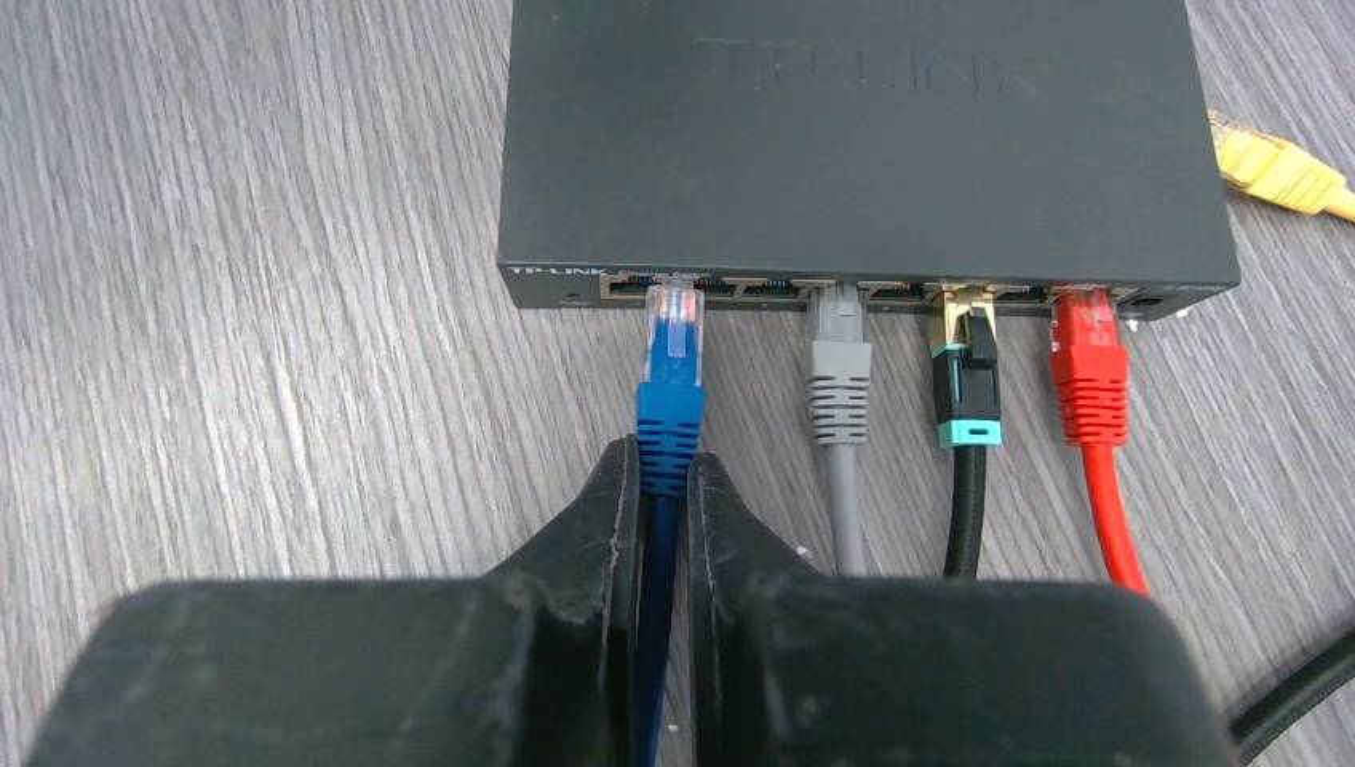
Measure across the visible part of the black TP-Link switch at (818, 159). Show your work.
True size ≈ 15.4 cm
Endpoints: (504, 159), (1213, 159)
Apparent size = 1213 - 504 = 709 px
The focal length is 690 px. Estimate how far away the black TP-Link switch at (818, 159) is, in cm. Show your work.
Depth = focal length · true size / apparent size = 690 · 15.4 / 709 = 15.0 cm
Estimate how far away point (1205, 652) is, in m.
0.153
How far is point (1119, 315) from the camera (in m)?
0.168
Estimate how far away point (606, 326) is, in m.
0.160
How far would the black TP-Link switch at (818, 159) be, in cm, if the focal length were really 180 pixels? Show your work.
Depth = focal length · true size / apparent size = 180 · 15.4 / 709 = 3.9 cm
